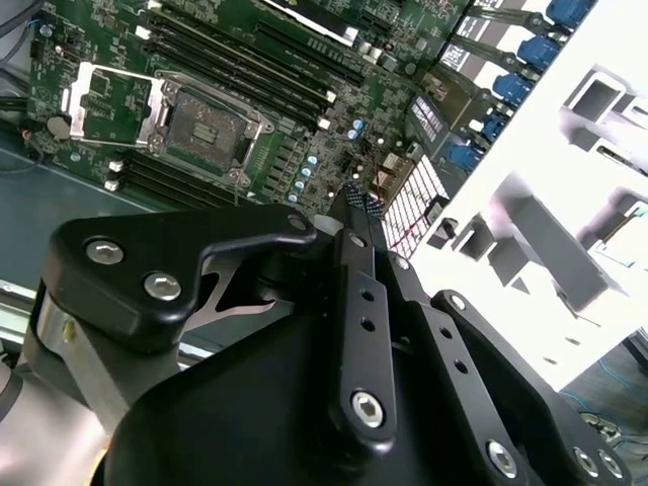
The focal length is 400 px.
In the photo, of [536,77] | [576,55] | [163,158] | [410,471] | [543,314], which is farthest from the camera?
[543,314]

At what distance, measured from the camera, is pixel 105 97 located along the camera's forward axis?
0.330m

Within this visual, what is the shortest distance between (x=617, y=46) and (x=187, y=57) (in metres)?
0.334

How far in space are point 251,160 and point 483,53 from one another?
0.202 metres

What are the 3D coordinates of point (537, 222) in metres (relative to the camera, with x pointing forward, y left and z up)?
(0.364, -0.196, 0.017)

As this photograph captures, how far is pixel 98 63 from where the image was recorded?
1.038 ft

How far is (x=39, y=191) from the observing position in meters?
0.331

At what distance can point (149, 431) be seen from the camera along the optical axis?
0.174 ft

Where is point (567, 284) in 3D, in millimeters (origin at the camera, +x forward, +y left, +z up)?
(299, -184, -32)

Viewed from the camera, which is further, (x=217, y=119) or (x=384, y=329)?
(x=217, y=119)

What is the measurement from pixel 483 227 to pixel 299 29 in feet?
0.787

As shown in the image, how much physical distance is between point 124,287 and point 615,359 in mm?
2088

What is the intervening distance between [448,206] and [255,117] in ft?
0.633

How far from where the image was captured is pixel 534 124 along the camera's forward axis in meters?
0.184

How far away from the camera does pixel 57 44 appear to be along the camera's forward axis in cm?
30.9

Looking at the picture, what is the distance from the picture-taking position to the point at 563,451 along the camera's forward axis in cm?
7.6

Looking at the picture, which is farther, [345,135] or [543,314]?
[543,314]

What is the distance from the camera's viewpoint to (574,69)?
171 mm

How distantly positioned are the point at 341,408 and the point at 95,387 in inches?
1.69

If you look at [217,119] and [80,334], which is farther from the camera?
[217,119]

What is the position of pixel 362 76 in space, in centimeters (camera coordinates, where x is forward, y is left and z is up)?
(31.0, -3.2, 12.7)

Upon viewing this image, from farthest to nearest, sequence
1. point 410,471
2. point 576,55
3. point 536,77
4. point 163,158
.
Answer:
1. point 163,158
2. point 536,77
3. point 576,55
4. point 410,471

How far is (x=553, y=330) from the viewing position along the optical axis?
0.481 m
